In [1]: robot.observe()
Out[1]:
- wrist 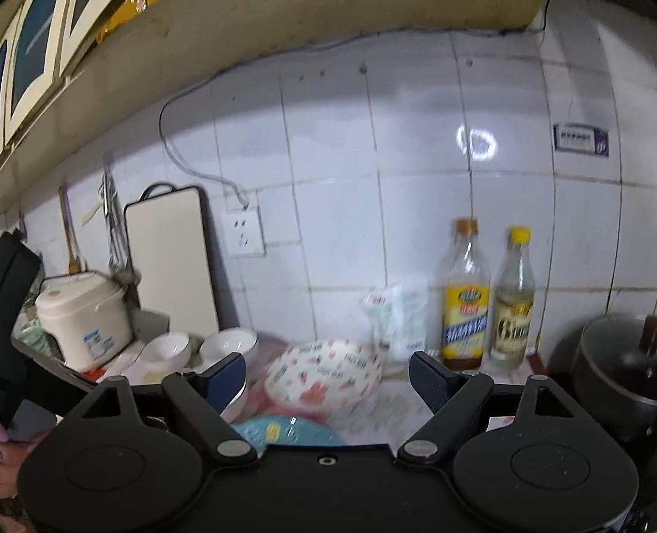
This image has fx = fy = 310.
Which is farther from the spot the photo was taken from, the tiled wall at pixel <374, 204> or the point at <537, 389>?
Of the tiled wall at pixel <374, 204> and the point at <537, 389>, the more distant from the viewpoint is the tiled wall at pixel <374, 204>.
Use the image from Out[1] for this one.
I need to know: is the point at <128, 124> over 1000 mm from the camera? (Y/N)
N.
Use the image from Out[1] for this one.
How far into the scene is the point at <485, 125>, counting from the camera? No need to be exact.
The picture puts the point at <485, 125> at a depth of 422 mm.
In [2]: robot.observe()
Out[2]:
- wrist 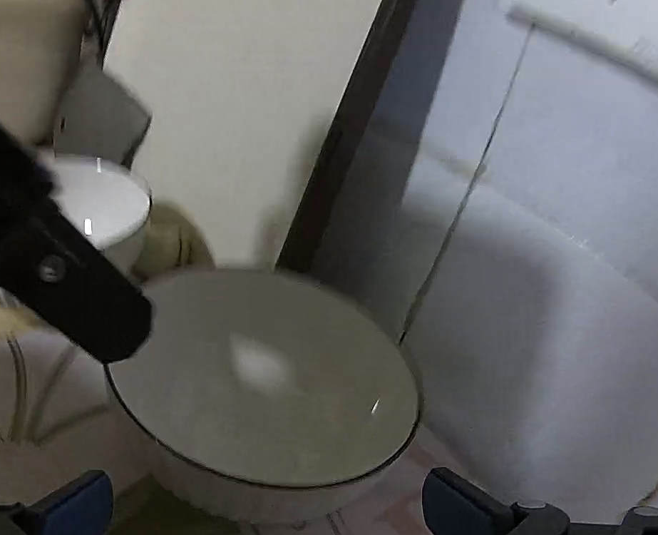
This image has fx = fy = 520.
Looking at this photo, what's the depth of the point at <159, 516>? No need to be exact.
The picture puts the point at <159, 516> at a depth of 181 mm.
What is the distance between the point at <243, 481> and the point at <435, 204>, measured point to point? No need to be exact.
distance from the point at <243, 481> to the point at <435, 204> is roughly 170 mm
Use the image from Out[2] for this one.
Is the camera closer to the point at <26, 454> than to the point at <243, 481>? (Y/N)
N.
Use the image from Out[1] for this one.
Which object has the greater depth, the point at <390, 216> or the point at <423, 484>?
Of the two, the point at <390, 216> and the point at <423, 484>, the farther is the point at <390, 216>.
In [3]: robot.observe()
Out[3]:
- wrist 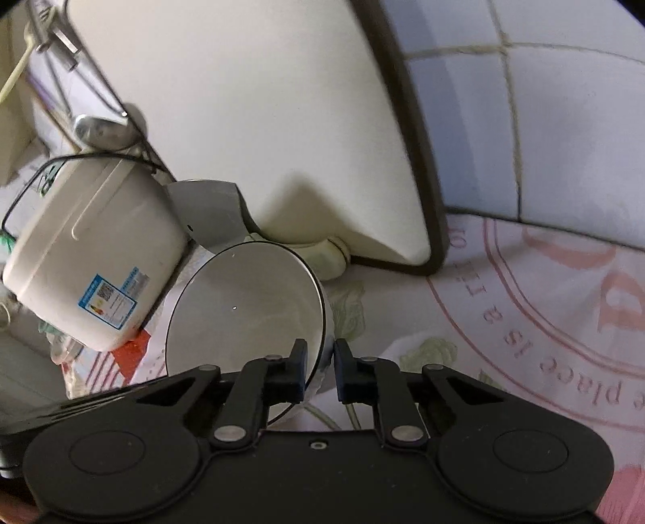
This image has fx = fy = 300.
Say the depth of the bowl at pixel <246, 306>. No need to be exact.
The distance from the camera to the bowl at pixel <246, 306> is 187 mm.
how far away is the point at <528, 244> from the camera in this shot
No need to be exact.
The point at <528, 244> sits 164 mm from the camera.
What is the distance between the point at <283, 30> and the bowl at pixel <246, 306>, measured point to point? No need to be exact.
The point at <283, 30> and the bowl at pixel <246, 306> sit about 161 mm from each other.
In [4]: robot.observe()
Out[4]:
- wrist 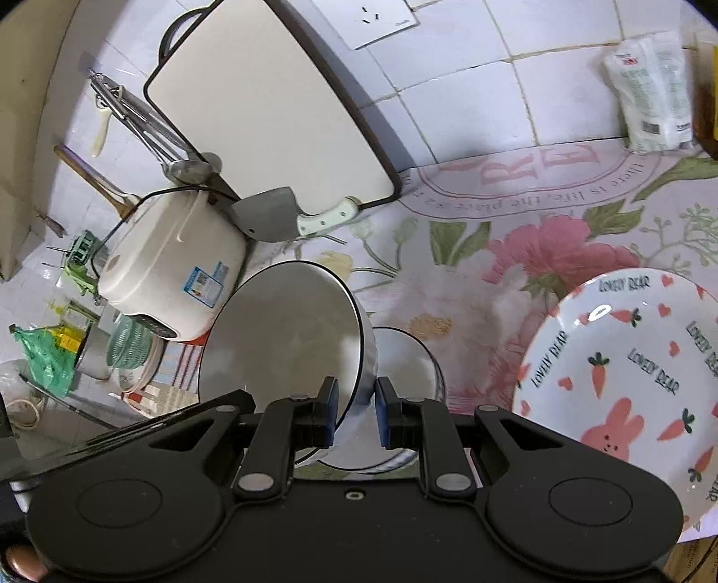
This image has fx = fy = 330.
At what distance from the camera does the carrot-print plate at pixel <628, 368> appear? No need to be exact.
The camera sees the carrot-print plate at pixel <628, 368> at a depth of 183 mm.
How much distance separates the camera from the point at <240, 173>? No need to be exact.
The camera is separated from the point at <240, 173> by 485 mm.
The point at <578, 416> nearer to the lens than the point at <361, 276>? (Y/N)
Y.
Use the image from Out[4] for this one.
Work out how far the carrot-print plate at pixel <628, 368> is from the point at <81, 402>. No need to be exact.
The segment joining the carrot-print plate at pixel <628, 368> and the point at <81, 402> has a length of 2052 mm.
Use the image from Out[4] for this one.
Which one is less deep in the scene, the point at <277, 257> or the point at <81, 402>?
In the depth comparison of the point at <277, 257> and the point at <81, 402>, the closer one is the point at <277, 257>.
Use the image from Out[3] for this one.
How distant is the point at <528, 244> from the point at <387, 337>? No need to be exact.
The point at <528, 244> lies at a distance from the point at <387, 337> of about 117 mm.
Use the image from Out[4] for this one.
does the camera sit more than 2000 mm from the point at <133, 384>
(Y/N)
N.
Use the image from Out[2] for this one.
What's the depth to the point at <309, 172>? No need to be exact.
The depth of the point at <309, 172> is 247 mm.
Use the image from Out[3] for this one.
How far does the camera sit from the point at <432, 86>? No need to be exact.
Measured from the camera, the point at <432, 86> is 136 mm away.
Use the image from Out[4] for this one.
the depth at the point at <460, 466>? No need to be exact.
Along the camera's viewing axis, the point at <460, 466> is 62 mm out.
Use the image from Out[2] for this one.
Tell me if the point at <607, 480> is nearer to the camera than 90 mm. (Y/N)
N.
